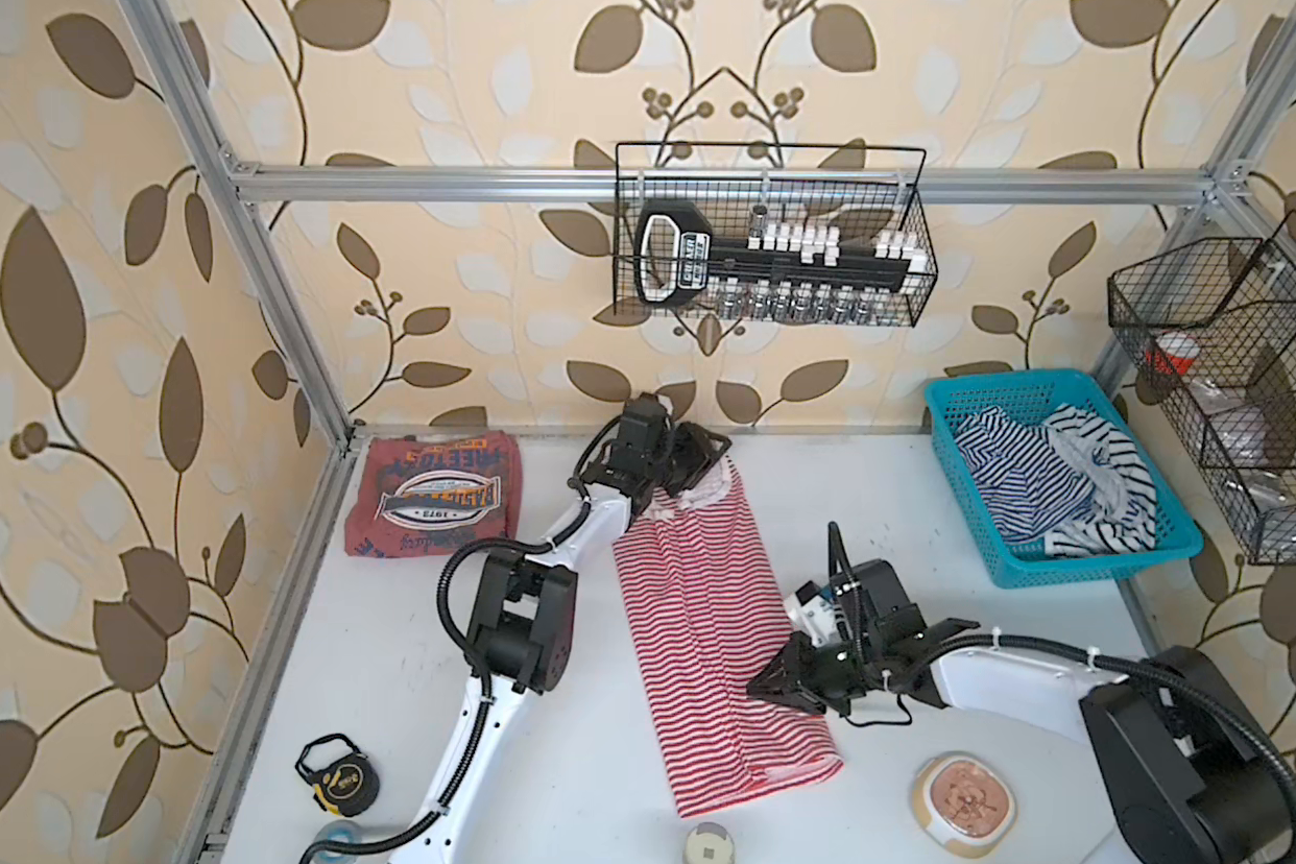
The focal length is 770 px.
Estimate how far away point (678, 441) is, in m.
1.05
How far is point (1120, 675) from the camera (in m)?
0.52
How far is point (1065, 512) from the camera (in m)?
1.07
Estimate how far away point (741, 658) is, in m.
0.97
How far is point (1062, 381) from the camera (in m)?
1.17
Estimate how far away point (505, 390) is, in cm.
120.8
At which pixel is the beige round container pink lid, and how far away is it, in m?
(965, 804), 0.835 m
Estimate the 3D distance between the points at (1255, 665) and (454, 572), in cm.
90.9
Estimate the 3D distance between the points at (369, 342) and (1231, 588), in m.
1.20
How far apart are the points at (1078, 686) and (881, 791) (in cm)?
39.8
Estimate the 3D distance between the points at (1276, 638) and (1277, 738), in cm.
11.2
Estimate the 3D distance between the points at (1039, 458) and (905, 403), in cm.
21.3
